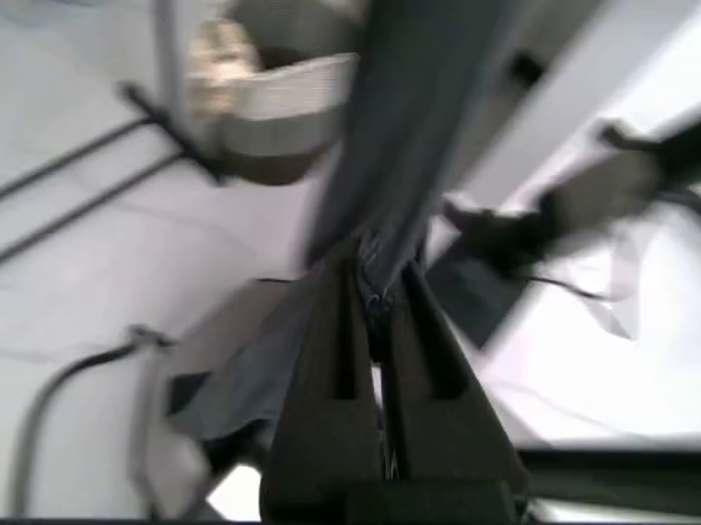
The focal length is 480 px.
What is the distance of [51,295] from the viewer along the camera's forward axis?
0.97 m

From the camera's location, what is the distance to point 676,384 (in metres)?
1.34

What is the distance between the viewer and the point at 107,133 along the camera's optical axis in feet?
3.85

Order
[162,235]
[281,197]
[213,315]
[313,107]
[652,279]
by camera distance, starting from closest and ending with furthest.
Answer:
1. [213,315]
2. [313,107]
3. [162,235]
4. [281,197]
5. [652,279]

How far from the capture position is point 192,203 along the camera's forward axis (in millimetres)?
1162

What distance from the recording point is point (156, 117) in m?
1.22

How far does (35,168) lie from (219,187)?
43.5cm

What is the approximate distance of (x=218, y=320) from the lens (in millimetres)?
792

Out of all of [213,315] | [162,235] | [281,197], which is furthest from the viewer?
[281,197]

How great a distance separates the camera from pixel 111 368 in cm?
93.6

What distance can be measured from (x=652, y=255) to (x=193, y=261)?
1378mm

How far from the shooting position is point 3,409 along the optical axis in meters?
0.85

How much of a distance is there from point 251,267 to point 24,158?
24.10 inches

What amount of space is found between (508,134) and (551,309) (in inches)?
19.49

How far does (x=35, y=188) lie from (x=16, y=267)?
0.20 meters

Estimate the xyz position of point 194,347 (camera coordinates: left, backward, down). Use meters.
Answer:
(0.254, -0.756, 0.139)

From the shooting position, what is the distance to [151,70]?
1324 millimetres

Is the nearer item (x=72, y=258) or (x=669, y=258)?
(x=72, y=258)

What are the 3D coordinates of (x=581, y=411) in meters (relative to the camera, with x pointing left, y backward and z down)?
(-0.570, -1.197, 0.371)

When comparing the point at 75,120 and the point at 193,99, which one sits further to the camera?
the point at 75,120

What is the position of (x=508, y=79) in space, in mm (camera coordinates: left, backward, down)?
(-570, -1743, -664)

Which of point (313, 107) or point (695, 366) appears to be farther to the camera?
point (695, 366)

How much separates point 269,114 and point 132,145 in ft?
1.55
